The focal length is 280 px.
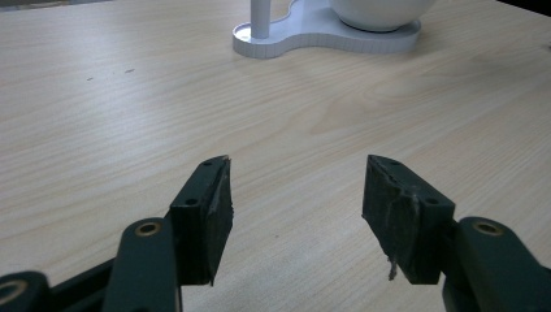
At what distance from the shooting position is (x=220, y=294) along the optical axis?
5.05 inches

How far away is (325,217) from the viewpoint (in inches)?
6.35

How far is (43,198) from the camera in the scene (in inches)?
6.20

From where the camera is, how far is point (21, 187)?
0.16 m

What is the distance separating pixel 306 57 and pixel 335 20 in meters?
0.09

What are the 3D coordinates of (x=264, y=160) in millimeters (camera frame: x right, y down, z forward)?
(-7, 3, 190)

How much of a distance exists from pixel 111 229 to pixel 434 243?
0.15 meters

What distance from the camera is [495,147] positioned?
0.22 m

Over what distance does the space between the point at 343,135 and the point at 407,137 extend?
51 millimetres

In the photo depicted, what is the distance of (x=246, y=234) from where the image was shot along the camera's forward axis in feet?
0.49

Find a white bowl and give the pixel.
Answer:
(380,13)

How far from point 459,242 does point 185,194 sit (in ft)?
0.22

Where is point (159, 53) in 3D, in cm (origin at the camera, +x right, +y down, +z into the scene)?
(-11.7, -10.3, 28.4)

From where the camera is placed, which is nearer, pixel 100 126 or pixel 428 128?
pixel 100 126

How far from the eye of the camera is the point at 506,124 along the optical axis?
0.24 meters

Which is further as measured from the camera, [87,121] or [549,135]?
[549,135]

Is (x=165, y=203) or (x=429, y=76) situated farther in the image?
(x=429, y=76)

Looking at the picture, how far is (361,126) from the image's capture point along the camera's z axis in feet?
0.73
